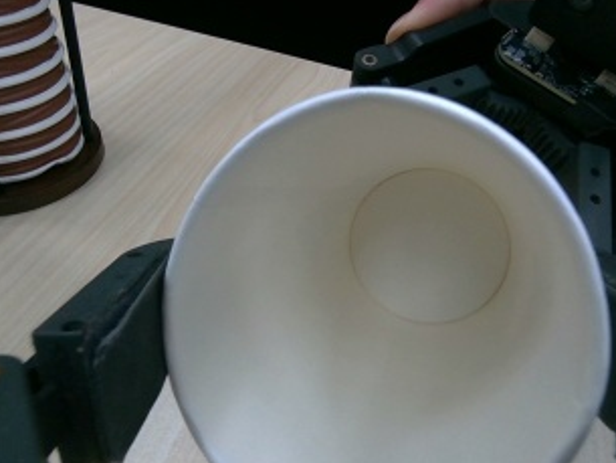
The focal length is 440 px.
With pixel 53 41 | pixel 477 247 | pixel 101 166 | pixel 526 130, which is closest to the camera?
pixel 477 247

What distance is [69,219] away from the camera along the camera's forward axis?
25.6 centimetres

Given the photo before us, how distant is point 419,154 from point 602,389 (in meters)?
0.053

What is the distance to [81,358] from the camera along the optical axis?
0.062 meters

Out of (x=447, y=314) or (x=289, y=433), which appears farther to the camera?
(x=447, y=314)

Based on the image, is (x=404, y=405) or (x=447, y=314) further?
(x=447, y=314)

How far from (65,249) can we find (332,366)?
199mm

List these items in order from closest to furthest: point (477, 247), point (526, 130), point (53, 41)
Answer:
point (477, 247)
point (526, 130)
point (53, 41)

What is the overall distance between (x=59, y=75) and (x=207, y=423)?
0.240 meters

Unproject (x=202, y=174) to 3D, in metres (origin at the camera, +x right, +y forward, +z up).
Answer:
(-0.071, 0.297, 0.038)

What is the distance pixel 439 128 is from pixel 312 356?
0.055 m

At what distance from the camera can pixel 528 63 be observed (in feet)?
0.464

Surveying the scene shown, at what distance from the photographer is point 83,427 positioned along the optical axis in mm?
65

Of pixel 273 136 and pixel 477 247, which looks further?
pixel 477 247

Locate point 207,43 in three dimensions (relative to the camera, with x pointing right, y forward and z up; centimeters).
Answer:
(-10.0, 43.7, 18.8)

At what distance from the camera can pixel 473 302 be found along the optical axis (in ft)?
0.370

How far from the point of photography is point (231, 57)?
0.421 meters

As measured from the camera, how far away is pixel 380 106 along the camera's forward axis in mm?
68

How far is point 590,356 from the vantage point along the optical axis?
0.061m

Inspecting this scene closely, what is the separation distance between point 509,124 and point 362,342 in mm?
96

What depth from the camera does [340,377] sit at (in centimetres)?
9.6

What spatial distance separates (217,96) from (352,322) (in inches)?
12.06

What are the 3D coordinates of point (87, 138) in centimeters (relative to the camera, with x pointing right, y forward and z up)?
(-14.2, 28.6, 6.0)
